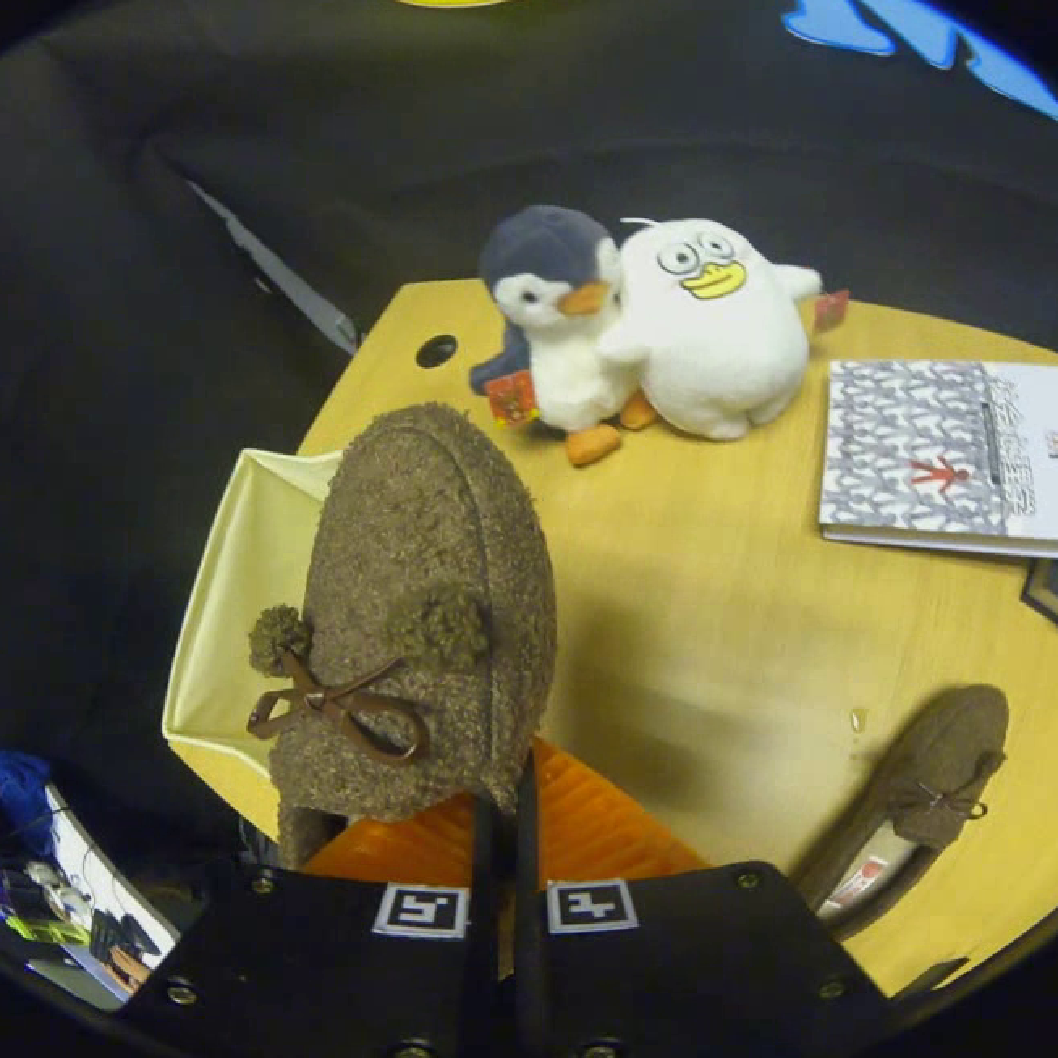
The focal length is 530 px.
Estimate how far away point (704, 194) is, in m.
0.440
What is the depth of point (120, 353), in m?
0.663
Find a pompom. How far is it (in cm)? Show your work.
Position in the image: (435, 630)
Opposite edges: (385, 626), (486, 626)
Span in pixels = 486 - 385 = 101 px
Real span ≈ 2.3 cm
Depth = focal length × real span / span in pixels = 530 × 2.3 / 101 = 12.1 cm
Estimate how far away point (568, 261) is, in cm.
30.1
